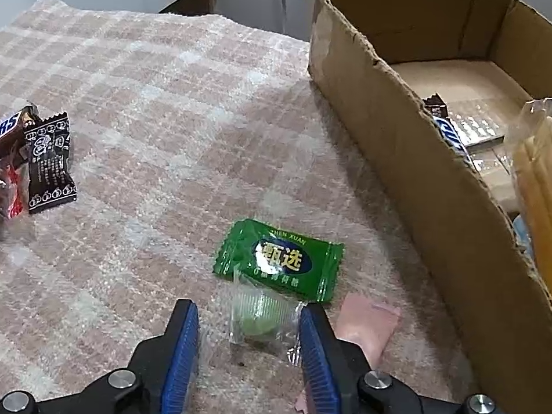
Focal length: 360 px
If I push the brown cardboard box at pixel (389, 33) from its left side, will it move away from the centre or toward the centre of the photo?
Away from the centre.

When the pink sachet at pixel (366, 321) is dragged toward the photo's centre, which side of it leads, right or left?
Left.

To get the brown cardboard box at pixel (389, 33) more centred, should the arm rotate the camera a bit right?
Yes.

